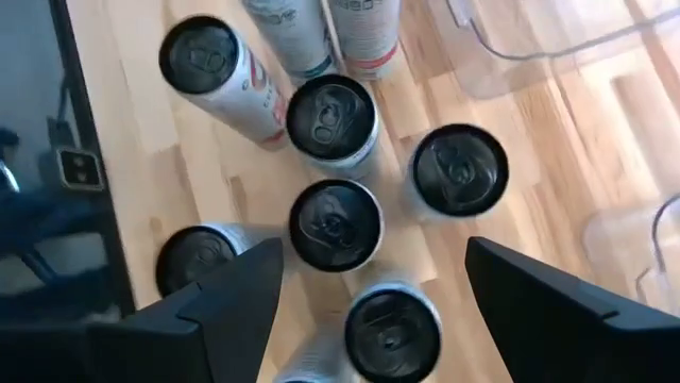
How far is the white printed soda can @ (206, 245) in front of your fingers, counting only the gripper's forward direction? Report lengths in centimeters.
Roughly 8.5 centimeters

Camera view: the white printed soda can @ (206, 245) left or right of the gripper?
Left

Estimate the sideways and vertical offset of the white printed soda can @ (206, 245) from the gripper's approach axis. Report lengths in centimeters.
9.4 centimeters to the left / 4.7 centimeters down

